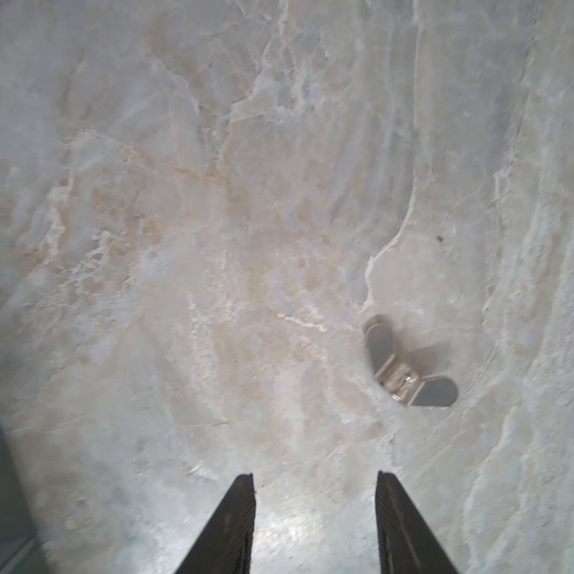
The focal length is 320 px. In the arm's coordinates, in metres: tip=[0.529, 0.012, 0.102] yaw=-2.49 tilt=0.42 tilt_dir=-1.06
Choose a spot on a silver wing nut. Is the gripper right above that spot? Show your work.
Silver wing nut: pixel (408, 367)
Spot straight below the gripper: (301, 401)
Gap right in the picture ≈ 0.060 m
Gap up in the picture ≈ 0.016 m
Picture right, in the arm's axes = (cos(yaw), sin(yaw)) = (cos(-2.49), sin(-2.49)) = (-0.795, -0.606)
Picture up, in the arm's axes = (-sin(yaw), cos(yaw)) = (0.606, -0.795)
Move = gap right × picture right + gap up × picture up = 0.060 × (-0.795, -0.606) + 0.016 × (0.606, -0.795) = (-0.038, -0.049) m
New position = tip + move = (0.529, 0.012) + (-0.038, -0.049) = (0.491, -0.037) m
Distance to move = √((-0.038)² + (-0.049)²) = 0.062 m
Lined up (within 0.02 m)? 0.062 ≥ 0.02, so no
